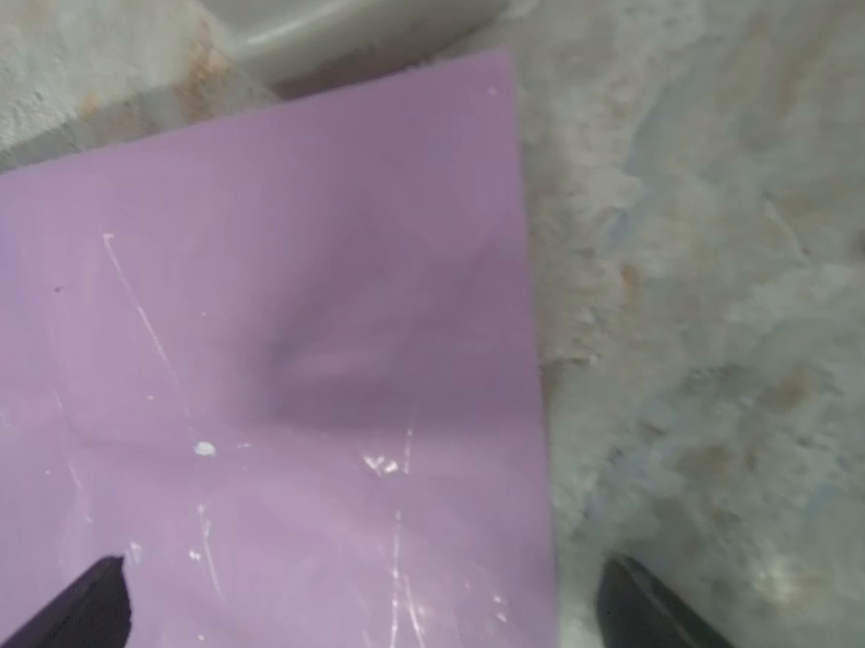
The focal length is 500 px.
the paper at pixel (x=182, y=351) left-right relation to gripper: Left.
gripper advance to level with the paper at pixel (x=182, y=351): 48 mm.
